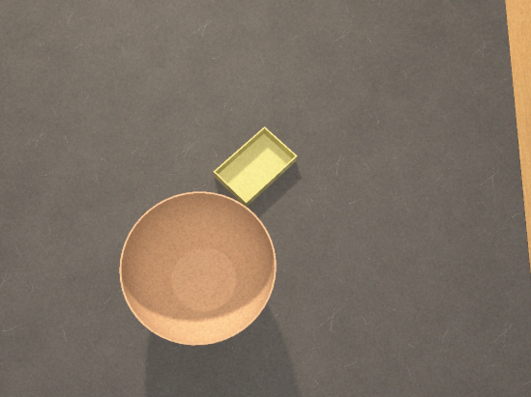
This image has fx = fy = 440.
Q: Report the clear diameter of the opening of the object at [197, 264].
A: around 5.8 in
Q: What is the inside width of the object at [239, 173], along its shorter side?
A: around 2.1 in
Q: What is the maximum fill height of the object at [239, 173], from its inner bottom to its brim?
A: around 0.5 in
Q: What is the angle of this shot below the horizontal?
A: around 69°
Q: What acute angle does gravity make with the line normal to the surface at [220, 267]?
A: around 0°
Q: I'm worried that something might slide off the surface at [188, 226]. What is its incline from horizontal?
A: around 53°
